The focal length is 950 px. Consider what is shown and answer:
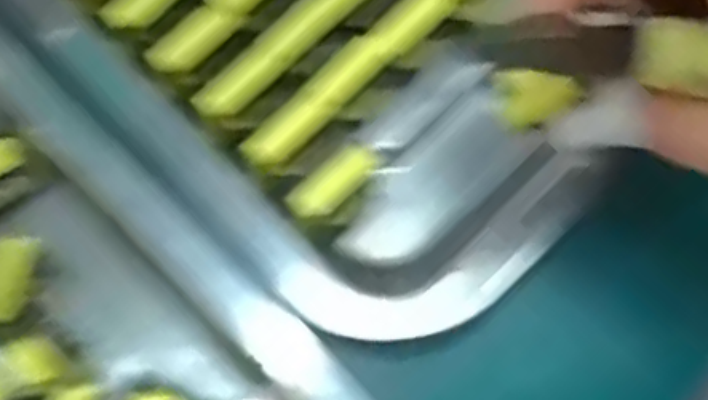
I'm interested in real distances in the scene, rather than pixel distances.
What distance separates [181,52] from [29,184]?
5.9cm

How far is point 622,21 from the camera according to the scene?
19.9 centimetres

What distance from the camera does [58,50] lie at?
285mm

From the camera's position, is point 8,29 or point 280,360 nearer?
point 280,360

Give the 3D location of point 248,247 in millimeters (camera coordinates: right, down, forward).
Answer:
(-30, 13, 271)

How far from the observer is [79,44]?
286 millimetres

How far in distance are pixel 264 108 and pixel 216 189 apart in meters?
0.029

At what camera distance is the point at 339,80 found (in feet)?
0.908

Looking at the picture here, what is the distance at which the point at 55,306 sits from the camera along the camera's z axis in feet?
0.923

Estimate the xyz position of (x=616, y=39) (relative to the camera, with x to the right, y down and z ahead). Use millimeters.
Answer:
(56, -34, 199)

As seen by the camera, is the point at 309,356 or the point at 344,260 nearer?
the point at 309,356

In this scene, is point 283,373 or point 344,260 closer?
point 283,373

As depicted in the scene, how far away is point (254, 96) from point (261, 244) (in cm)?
4.5

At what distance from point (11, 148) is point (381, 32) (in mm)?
115

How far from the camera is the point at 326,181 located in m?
0.273

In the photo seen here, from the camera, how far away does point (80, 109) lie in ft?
0.917

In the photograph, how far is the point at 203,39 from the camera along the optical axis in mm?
284

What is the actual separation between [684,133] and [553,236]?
122 mm

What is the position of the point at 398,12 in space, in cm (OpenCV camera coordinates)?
(1.4, -5.8, 29.0)

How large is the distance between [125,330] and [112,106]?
0.067 metres

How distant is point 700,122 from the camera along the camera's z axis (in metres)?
0.218
